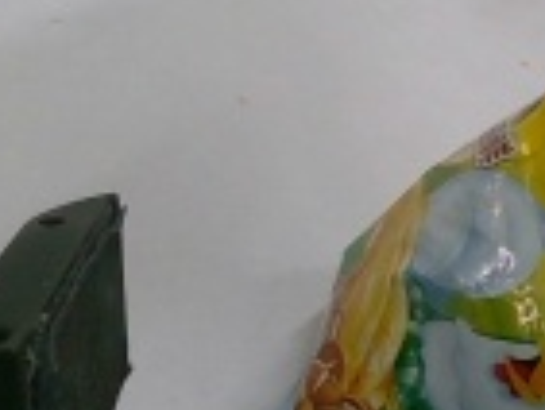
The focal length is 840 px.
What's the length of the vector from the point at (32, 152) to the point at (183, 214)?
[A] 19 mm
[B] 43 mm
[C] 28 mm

B

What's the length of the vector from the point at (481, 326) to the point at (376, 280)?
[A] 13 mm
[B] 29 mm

B

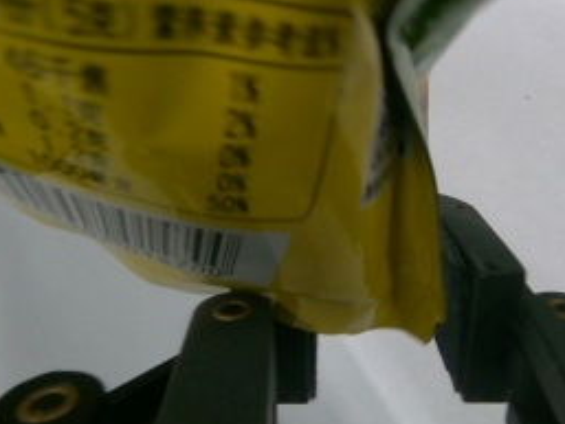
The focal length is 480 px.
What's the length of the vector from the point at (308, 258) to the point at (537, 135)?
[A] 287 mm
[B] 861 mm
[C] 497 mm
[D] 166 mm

D

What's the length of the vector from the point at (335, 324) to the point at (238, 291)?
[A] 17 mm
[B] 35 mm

A

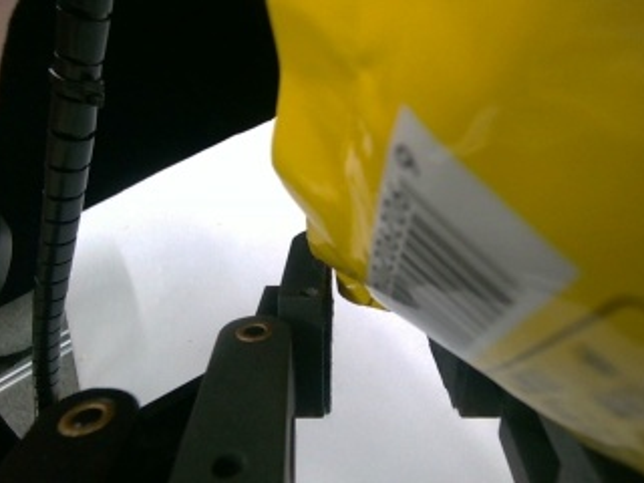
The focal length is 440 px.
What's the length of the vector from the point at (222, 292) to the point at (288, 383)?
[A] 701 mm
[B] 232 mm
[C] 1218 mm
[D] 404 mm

B

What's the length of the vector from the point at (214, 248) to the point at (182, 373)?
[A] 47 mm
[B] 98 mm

B

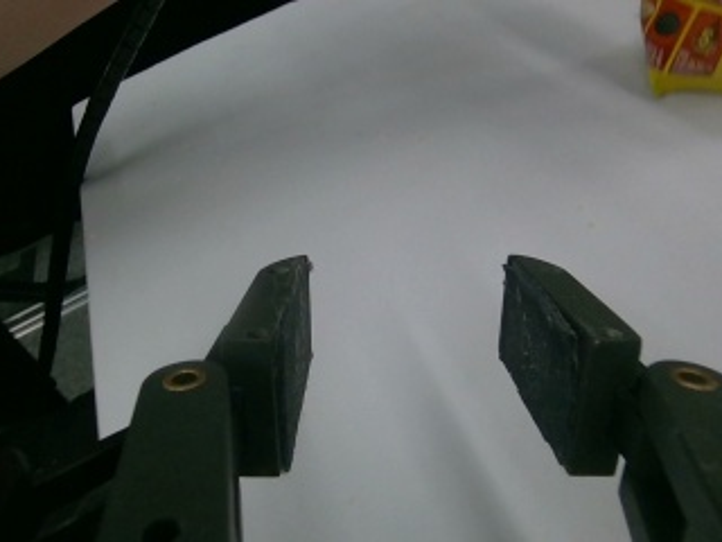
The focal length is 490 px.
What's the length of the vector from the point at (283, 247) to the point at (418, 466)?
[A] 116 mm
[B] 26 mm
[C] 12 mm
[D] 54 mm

A

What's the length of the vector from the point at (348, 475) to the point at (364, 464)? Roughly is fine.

6 mm

